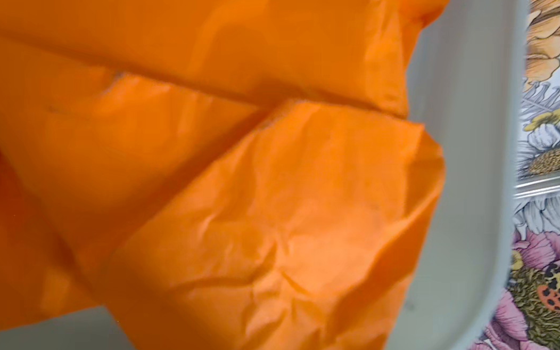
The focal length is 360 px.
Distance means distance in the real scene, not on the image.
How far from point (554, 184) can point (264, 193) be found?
3.557ft

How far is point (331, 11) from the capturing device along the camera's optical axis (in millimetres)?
62

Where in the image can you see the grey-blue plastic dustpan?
(452, 134)

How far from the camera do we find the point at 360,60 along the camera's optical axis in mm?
63

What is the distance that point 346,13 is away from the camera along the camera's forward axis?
6.3 centimetres

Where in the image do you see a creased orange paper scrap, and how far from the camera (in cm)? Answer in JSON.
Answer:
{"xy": [187, 122], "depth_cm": 5.6}

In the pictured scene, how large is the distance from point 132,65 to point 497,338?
103.3 centimetres

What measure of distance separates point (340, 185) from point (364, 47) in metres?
0.022

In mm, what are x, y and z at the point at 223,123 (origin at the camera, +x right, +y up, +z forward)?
(-9, 8, 57)

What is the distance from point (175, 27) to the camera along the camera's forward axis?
0.056m

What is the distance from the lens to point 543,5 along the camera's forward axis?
1.719 feet

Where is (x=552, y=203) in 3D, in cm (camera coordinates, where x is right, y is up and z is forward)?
(60.9, -6.0, 95.0)

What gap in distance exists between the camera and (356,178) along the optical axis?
0.212 ft

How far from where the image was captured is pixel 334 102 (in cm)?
6.2

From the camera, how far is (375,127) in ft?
0.212
